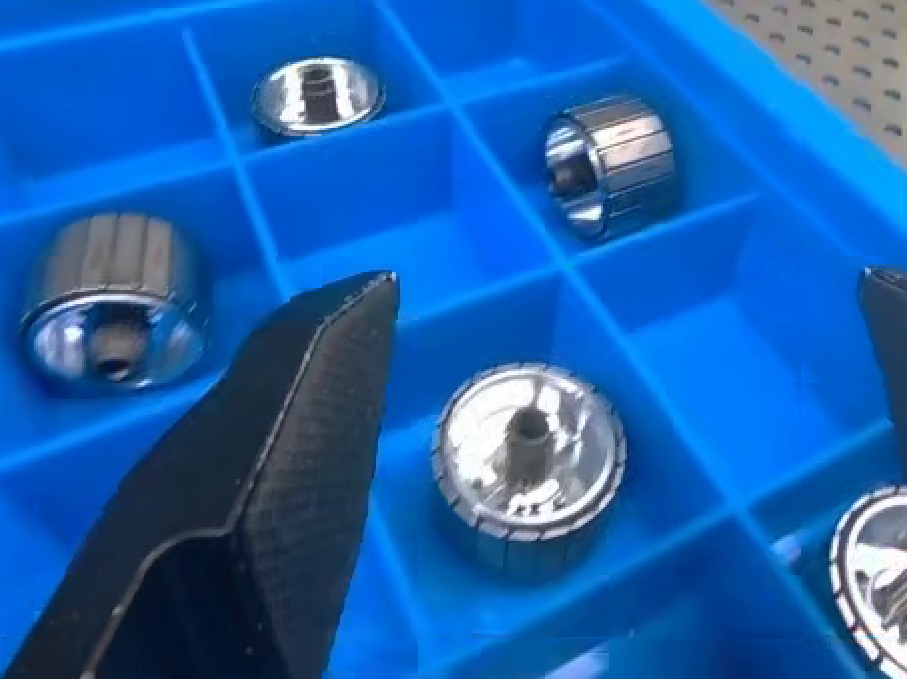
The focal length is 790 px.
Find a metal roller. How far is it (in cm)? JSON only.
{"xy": [116, 308], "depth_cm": 15.1}
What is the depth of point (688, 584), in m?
0.14
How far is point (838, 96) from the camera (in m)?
0.28
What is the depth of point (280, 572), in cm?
6.4
